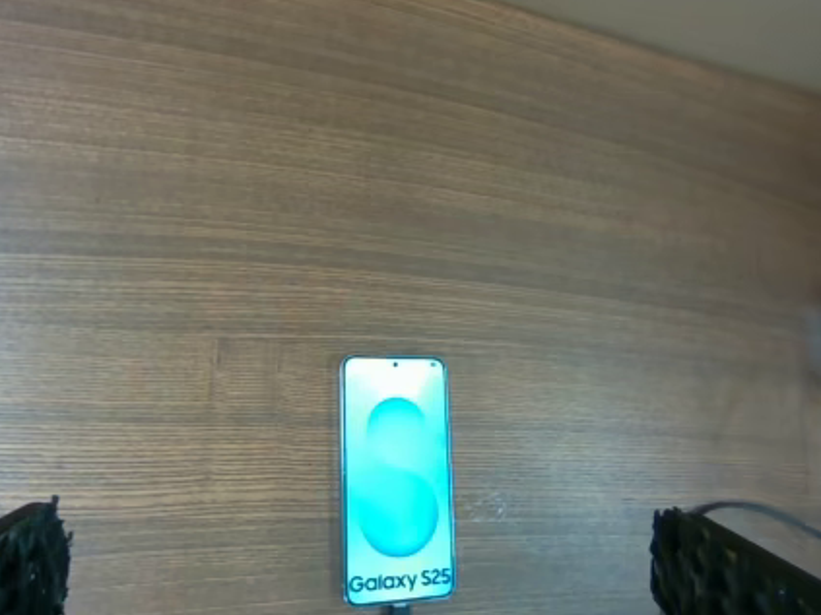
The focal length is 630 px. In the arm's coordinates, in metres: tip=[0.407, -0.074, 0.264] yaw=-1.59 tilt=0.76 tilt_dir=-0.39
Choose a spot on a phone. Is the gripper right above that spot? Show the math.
Phone: at (394, 387)
Spot straight below the gripper: (204, 488)
Gap right in the picture ≈ 0.111 m
Gap up in the picture ≈ 0.062 m
Picture right, in the arm's axes = (cos(yaw), sin(yaw)) = (cos(-1.59), sin(-1.59)) = (-0.019, -1.000)
Picture up, in the arm's axes = (-sin(yaw), cos(yaw)) = (1.000, -0.019)
Move = gap right × picture right + gap up × picture up = 0.111 × (-0.019, -1.000) + 0.062 × (1.000, -0.019) = (0.060, -0.112) m
Goal = tip + move = (0.407, -0.074) + (0.060, -0.112) = (0.467, -0.186) m
Length of the move = √(0.060² + (-0.112)²) = 0.127 m
Lined up (within 0.02 m)? 0.127 ≥ 0.02, so no
